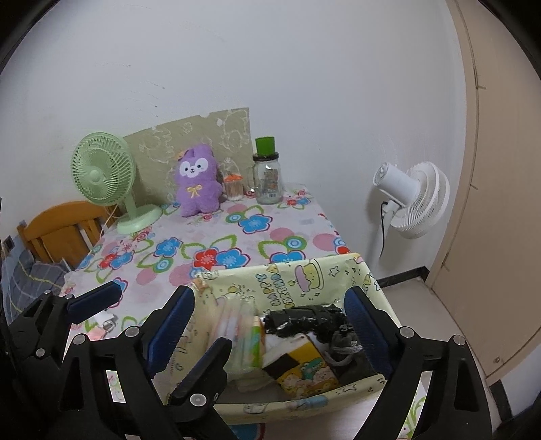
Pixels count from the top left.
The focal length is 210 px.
(1) How far does the yellow-green cartoon-print box at column 291, row 281 lie from the point of view of this shot in millimeters? Don't use digits.
Solution: Two hundred thirty-eight millimetres.
(2) i need the depth for the grey drawstring pouch at column 345, row 342
I need it in millimeters. Don't use digits.
Solution: One hundred seventy-five millimetres.
(3) For this image, is the spot at column 163, row 113 less than 1000 millimetres away from the camera?
Solution: Yes.
(4) Find the distance between the floral tablecloth at column 203, row 257 and the camera. I need it in millimeters. Don't use digits.
Solution: Four hundred fourteen millimetres.
(5) how far away is the green lid at column 265, row 147 from the grey drawstring pouch at column 345, row 342
I need it in millimeters. Don't use digits.
Solution: Four hundred eighty-five millimetres.
(6) the camera and the white floor fan at column 413, row 200 less than 240 millimetres apart?
Solution: No.
(7) Range to the purple plush at column 196, row 183 in millimeters? Don't use digits.
Solution: Five hundred fifty-nine millimetres.
